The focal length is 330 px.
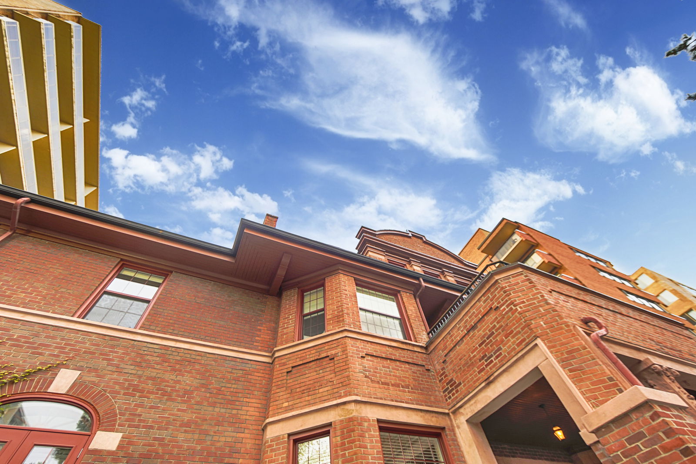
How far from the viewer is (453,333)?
7602 mm

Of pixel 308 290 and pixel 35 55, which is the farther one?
pixel 35 55

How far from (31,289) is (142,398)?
11.3ft

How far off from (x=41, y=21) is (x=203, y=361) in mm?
19958

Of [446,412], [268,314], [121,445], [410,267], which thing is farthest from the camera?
[410,267]

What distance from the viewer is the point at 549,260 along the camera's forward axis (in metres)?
21.0

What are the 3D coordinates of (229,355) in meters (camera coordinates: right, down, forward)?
(-2.72, 2.82, 7.48)

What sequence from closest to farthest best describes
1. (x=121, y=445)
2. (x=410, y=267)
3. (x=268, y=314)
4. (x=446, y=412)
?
(x=121, y=445) → (x=446, y=412) → (x=268, y=314) → (x=410, y=267)

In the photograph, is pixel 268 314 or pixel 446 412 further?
pixel 268 314

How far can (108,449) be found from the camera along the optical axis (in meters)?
5.25

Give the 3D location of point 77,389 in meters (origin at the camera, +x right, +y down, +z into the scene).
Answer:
(-4.75, 2.76, 5.75)

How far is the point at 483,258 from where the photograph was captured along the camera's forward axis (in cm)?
2778

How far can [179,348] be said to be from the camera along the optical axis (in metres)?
7.11

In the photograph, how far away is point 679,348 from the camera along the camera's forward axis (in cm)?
737

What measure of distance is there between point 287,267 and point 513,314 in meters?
5.74

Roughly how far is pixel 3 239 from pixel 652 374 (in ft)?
44.6

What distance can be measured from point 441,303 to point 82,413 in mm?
9556

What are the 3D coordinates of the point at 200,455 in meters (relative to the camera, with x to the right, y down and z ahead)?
(-2.59, 3.91, 5.73)

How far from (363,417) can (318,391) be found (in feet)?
3.63

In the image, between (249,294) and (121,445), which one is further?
(249,294)

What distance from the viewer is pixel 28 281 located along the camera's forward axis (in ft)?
22.7

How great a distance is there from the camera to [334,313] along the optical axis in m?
8.23

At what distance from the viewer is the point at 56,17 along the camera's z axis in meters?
18.1
